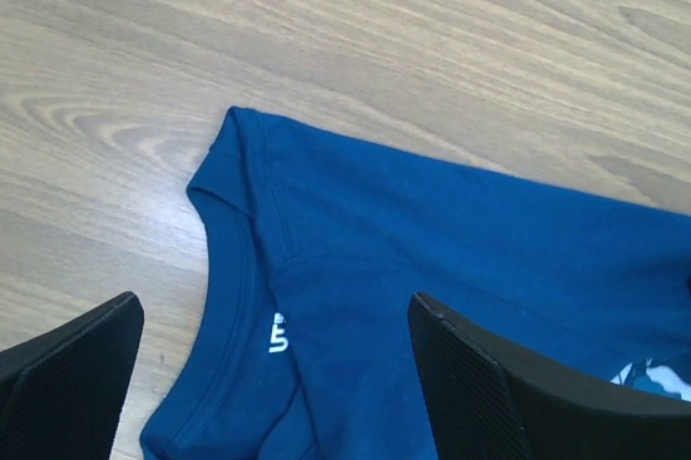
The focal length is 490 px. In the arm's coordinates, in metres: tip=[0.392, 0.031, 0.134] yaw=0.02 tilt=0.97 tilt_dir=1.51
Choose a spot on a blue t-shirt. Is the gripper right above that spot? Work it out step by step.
Blue t-shirt: pixel (287, 430)
Spot straight below the gripper: (257, 297)
Gap right in the picture: about 0.016 m
Gap up in the picture: about -0.070 m
Picture right, in the arm's axes = (cos(yaw), sin(yaw)) = (cos(0.02), sin(0.02)) = (1.000, 0.020)
Picture up, in the arm's axes = (-sin(yaw), cos(yaw)) = (-0.020, 1.000)
Move = gap right * picture right + gap up * picture up = 0.016 * (1.000, 0.020) + (-0.070) * (-0.020, 1.000) = (0.017, -0.070) m
Target = tip + move = (0.392, 0.031) + (0.017, -0.070) = (0.409, -0.039) m
Distance to move = sqrt(0.017^2 + (-0.070)^2) = 0.072 m
Lined up (within 0.02 m)? 0.072 >= 0.02, so no
